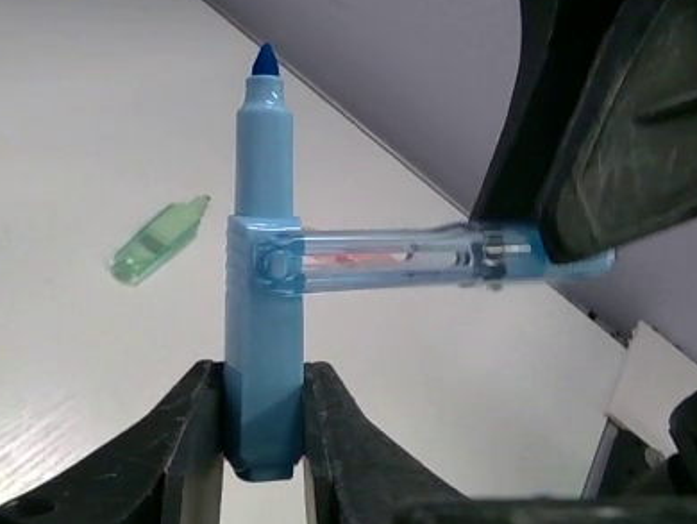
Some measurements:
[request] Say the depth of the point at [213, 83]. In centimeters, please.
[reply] 66.2 centimeters
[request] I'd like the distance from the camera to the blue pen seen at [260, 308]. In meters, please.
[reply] 0.122 meters
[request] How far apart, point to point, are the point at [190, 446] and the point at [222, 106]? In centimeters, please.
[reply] 58.1 centimeters
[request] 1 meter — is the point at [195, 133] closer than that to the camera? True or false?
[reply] true
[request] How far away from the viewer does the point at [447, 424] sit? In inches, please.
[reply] 19.4 inches
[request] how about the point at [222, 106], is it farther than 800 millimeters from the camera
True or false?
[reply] false
